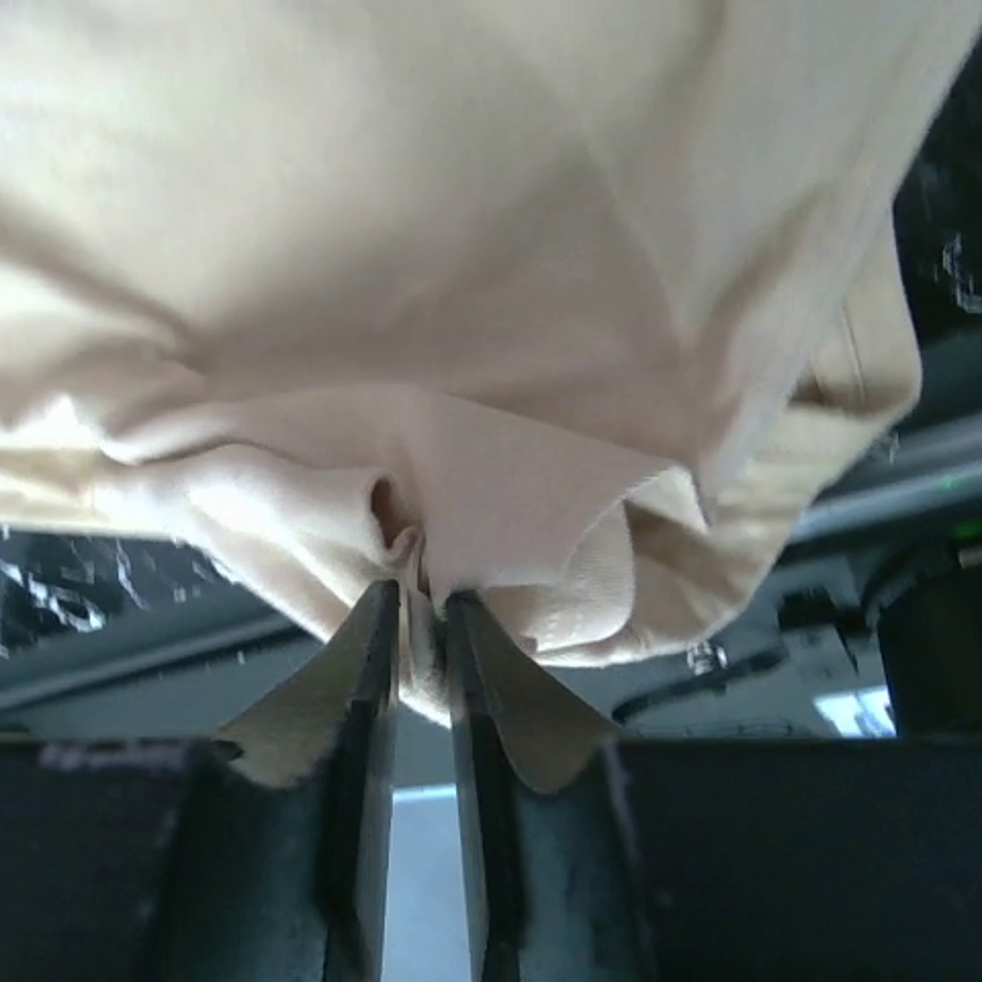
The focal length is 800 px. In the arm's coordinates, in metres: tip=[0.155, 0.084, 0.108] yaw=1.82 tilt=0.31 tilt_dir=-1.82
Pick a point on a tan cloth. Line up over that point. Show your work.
Tan cloth: at (447, 295)
Spot straight below the gripper: (467, 477)
Error right in the picture ≈ -0.020 m
Error up in the picture ≈ 0.011 m
Picture right, in the arm's axes = (cos(yaw), sin(yaw)) = (cos(1.82), sin(1.82)) = (-0.247, 0.969)
Picture up, in the arm's axes = (-sin(yaw), cos(yaw)) = (-0.969, -0.247)
Move = error right * picture right + error up * picture up = -0.020 * (-0.247, 0.969) + 0.011 * (-0.969, -0.247) = (-0.006, -0.022) m
Goal = tip + move = (0.155, 0.084) + (-0.006, -0.022) = (0.149, 0.062) m
Distance to move = sqrt((-0.006)^2 + (-0.022)^2) = 0.023 m
Lined up already (within 0.02 m)? 0.023 >= 0.02, so no
